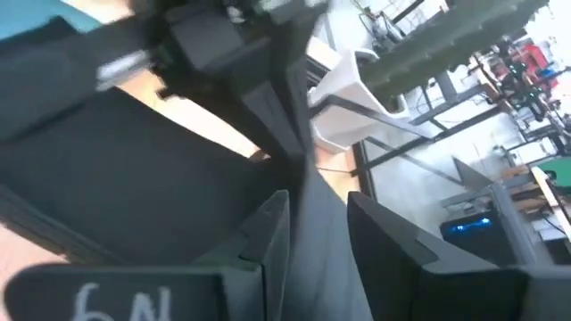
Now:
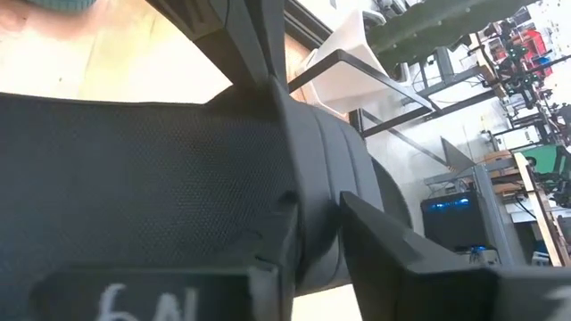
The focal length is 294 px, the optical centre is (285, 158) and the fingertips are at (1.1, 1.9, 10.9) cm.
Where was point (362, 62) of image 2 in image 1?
[355, 104]
